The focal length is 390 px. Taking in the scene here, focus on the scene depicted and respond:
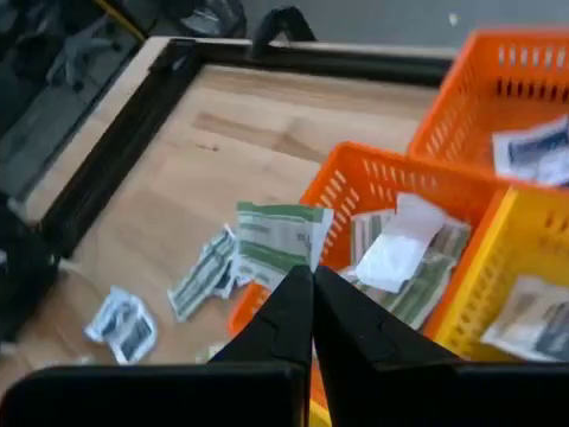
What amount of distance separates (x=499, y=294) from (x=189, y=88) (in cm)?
43.5

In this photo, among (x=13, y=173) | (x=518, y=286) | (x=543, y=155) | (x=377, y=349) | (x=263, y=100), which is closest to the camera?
(x=377, y=349)

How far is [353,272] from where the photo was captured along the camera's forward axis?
0.832ft

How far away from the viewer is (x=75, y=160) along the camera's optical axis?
552mm

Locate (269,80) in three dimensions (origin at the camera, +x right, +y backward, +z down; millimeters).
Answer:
(-17, -433, -150)

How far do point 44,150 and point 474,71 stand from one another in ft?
9.53

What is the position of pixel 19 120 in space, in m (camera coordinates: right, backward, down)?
(-2.112, -3.012, -0.741)

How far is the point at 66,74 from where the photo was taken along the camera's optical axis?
2796 mm

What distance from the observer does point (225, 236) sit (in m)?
0.35

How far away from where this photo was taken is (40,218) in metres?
0.51

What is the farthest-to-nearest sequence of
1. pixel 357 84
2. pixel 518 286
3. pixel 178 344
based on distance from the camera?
1. pixel 357 84
2. pixel 178 344
3. pixel 518 286

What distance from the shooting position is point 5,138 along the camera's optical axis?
297.1 cm

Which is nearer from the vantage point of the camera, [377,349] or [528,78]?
[377,349]

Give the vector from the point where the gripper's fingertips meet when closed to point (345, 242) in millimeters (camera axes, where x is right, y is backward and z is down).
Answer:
(37, -180, 3)

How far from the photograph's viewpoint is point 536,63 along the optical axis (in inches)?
10.06

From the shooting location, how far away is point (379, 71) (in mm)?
343

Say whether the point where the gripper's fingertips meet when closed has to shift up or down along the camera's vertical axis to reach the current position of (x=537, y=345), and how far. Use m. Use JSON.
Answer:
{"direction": "down", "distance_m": 0.050}

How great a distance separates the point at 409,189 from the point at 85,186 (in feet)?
1.33

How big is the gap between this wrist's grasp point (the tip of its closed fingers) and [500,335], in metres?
0.16

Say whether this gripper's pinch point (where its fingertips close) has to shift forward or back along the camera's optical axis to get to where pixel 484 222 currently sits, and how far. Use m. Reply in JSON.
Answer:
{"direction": "forward", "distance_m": 0.094}

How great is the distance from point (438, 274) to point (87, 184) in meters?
0.44

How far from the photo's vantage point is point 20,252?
43.5cm

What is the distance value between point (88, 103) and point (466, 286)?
2921 millimetres

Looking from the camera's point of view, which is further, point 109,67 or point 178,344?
point 109,67

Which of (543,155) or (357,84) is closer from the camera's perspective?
(543,155)

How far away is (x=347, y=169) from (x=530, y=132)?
0.13 metres

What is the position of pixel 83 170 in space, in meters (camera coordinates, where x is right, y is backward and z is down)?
(-0.264, -0.501, -0.057)
